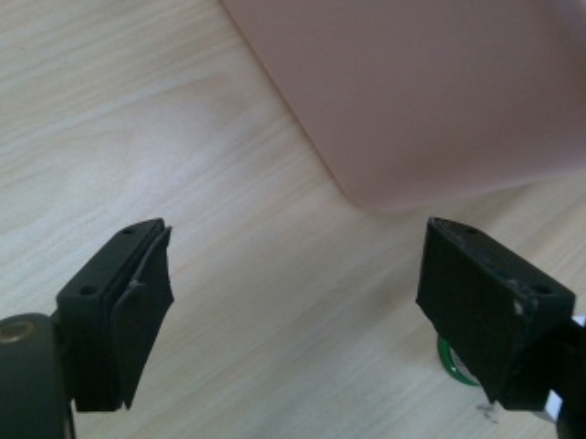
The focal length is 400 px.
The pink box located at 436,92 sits 0.111 meters from the camera.
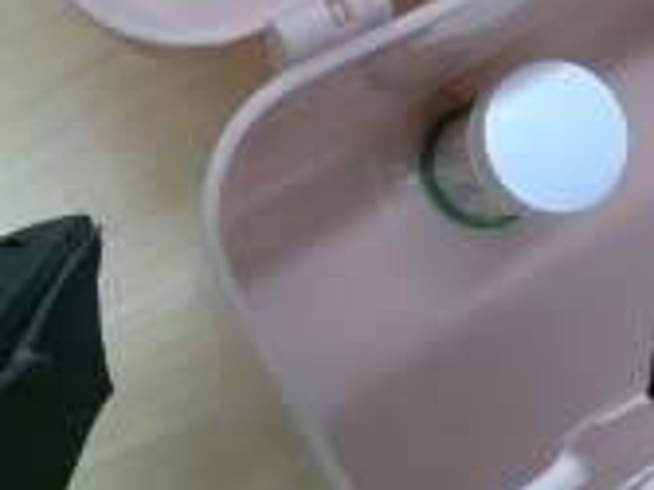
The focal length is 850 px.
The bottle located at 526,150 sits 0.217 meters from the camera.
